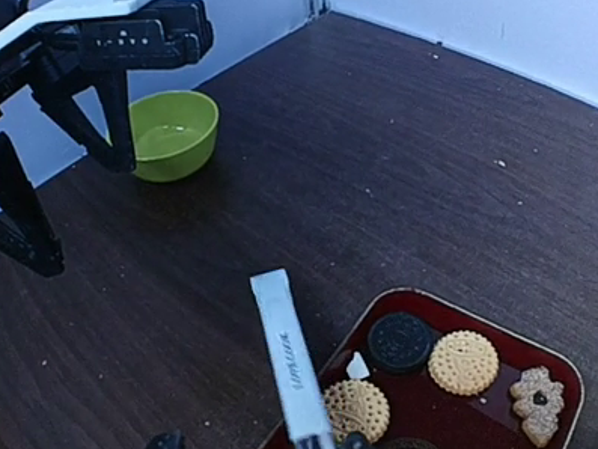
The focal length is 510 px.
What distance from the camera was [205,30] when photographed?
0.20m

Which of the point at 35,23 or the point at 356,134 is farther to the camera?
the point at 356,134

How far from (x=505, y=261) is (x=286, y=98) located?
12.31 inches

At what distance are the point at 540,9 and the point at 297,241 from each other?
16.52 inches

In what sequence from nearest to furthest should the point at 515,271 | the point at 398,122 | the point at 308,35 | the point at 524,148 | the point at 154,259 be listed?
the point at 515,271 < the point at 154,259 < the point at 524,148 < the point at 398,122 < the point at 308,35

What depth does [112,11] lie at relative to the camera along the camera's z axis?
178 mm

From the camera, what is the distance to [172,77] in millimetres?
641

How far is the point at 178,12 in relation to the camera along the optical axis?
0.593 ft

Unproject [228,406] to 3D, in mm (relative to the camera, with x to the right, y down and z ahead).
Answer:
(-47, 125, 336)

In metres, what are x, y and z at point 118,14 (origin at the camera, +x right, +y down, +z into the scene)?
(-0.070, -0.081, 0.178)

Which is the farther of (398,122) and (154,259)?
(398,122)

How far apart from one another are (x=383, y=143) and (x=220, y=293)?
23.0 centimetres

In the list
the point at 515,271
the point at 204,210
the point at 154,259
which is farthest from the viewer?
the point at 204,210

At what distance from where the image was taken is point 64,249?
1.443ft

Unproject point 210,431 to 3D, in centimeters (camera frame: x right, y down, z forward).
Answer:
(-5.7, 14.0, 32.3)

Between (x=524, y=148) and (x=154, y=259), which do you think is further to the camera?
(x=524, y=148)

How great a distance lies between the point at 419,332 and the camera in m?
0.35

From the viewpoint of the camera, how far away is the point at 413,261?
16.16 inches

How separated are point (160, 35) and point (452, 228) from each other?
32.2cm

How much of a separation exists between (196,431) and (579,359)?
0.913ft

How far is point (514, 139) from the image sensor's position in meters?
0.51

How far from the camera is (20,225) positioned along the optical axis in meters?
0.20

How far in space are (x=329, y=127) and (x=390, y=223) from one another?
0.15 metres
